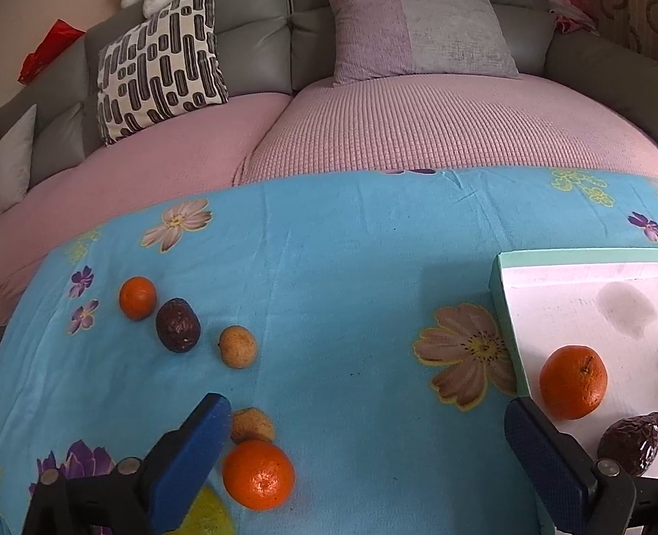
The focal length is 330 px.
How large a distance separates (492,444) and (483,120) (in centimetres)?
40.8

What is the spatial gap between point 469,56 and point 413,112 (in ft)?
0.959

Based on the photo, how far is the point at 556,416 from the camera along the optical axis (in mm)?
127

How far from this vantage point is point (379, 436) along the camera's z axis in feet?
0.493

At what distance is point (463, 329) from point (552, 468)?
0.418ft

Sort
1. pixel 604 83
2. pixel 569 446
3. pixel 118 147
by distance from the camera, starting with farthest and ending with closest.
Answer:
pixel 118 147 → pixel 604 83 → pixel 569 446

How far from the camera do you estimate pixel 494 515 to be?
10.6 centimetres

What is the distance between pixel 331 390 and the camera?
17.5 centimetres

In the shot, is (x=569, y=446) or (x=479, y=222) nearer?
(x=569, y=446)

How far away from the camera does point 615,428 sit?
9.8cm

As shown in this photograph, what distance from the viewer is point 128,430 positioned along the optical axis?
172mm

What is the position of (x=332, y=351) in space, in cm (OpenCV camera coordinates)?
(0.2, 5.0, 19.3)

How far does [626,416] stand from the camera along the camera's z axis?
11.4 cm

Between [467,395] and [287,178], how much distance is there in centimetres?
27.3

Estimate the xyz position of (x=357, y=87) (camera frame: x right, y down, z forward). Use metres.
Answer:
(0.046, -0.349, 0.564)

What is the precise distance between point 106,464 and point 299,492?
13.8 centimetres

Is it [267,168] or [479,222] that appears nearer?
[479,222]

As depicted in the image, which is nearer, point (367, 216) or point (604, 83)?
point (367, 216)

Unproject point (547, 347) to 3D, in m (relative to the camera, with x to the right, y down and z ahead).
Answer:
(0.129, 0.045, 0.159)

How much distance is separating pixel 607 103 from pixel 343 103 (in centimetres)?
57.0

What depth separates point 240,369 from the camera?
0.639 feet

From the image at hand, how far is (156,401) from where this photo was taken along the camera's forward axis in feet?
0.612

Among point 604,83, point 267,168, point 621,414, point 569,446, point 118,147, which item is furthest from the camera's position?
point 118,147
